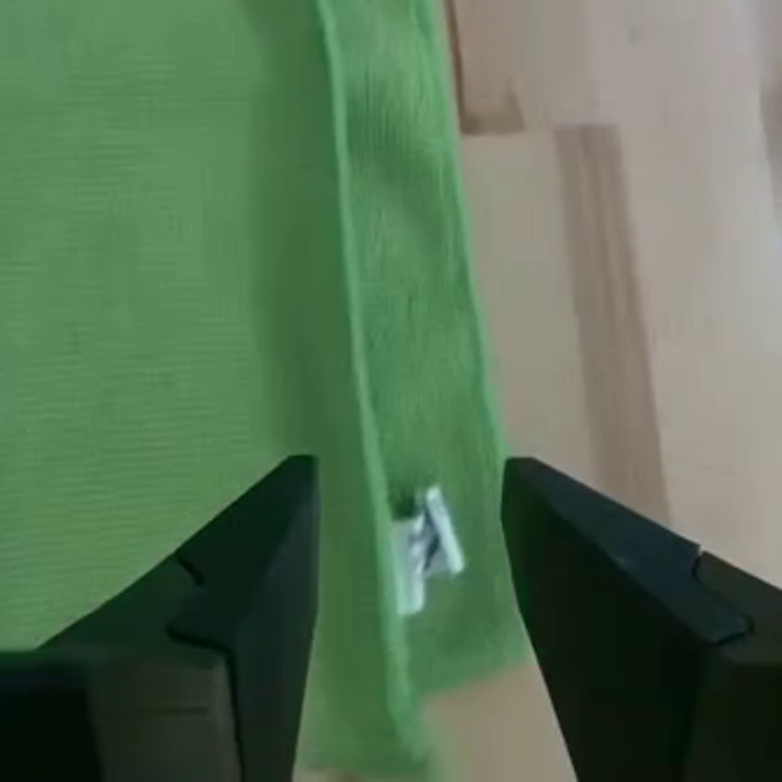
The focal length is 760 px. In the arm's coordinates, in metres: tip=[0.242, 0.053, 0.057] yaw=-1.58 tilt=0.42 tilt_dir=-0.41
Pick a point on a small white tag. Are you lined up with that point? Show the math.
Small white tag: at (428, 542)
Going straight down, the gripper lands at: (354, 449)
Error right in the picture ~ 0.018 m
Error up in the picture ~ -0.023 m
Picture right, in the arm's axes = (cos(yaw), sin(yaw)) = (cos(-1.58), sin(-1.58)) = (-0.009, -1.000)
Picture up, in the arm's axes = (-sin(yaw), cos(yaw)) = (1.000, -0.009)
Move = error right * picture right + error up * picture up = 0.018 * (-0.009, -1.000) + (-0.023) * (1.000, -0.009) = (-0.023, -0.018) m
New position = tip + move = (0.242, 0.053) + (-0.023, -0.018) = (0.219, 0.035) m
Length of the move = sqrt((-0.023)**2 + (-0.018)**2) = 0.029 m
Lined up (within 0.02 m)? 0.029 >= 0.02, so no
